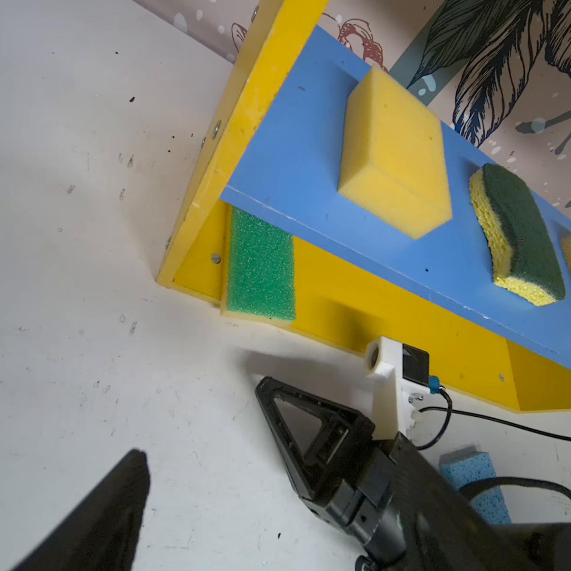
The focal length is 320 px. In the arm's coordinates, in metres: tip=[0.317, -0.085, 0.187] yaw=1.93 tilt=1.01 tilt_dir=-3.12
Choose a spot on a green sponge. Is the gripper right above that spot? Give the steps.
Green sponge: at (526, 266)
Going straight down, the gripper lands at: (153, 456)
Gap right in the picture ≈ 0.231 m
Gap up in the picture ≈ 0.120 m
Picture right, in the arm's axes = (cos(yaw), sin(yaw)) = (cos(1.93), sin(1.93)) = (-0.352, 0.936)
Picture up, in the arm's axes = (-sin(yaw), cos(yaw)) = (-0.936, -0.352)
Move = gap right × picture right + gap up × picture up = 0.231 × (-0.352, 0.936) + 0.120 × (-0.936, -0.352) = (-0.194, 0.174) m
Target = tip + move = (0.317, -0.085) + (-0.194, 0.174) = (0.123, 0.089) m
Length of the move = √((-0.194)² + 0.174²) = 0.261 m
Lined up (within 0.02 m)? 0.261 ≥ 0.02, so no
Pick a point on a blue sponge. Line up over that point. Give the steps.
Blue sponge: at (469, 468)
Going straight down, the gripper lands at: (153, 456)
Gap right in the picture ≈ 0.338 m
Gap up in the picture ≈ -0.017 m
Picture right, in the arm's axes = (cos(yaw), sin(yaw)) = (cos(1.93), sin(1.93)) = (-0.352, 0.936)
Picture up, in the arm's axes = (-sin(yaw), cos(yaw)) = (-0.936, -0.352)
Move = gap right × picture right + gap up × picture up = 0.338 × (-0.352, 0.936) + (-0.017) × (-0.936, -0.352) = (-0.103, 0.322) m
Target = tip + move = (0.317, -0.085) + (-0.103, 0.322) = (0.214, 0.237) m
Length of the move = √((-0.103)² + 0.322²) = 0.338 m
Lined up before moving (within 0.02 m)? 0.338 ≥ 0.02, so no
